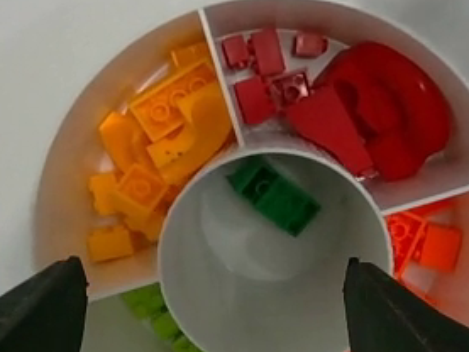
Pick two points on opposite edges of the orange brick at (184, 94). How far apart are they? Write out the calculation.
Real size ≈ 3.1 cm
Opposite edges: (141, 123), (214, 74)
Size in pixels = √((214 - 141)² + (123 - 74)²) = 88 px
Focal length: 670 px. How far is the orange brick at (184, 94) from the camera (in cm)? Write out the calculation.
Depth = focal length · real size / size in pixels = 670 · 3.1 / 88 = 23.6 cm
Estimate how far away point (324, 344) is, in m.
0.18
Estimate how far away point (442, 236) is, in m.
0.24
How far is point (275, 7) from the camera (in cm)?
20.4
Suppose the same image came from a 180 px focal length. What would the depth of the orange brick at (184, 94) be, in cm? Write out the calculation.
Depth = focal length · real size / size in pixels = 180 · 3.1 / 88 = 6.3 cm
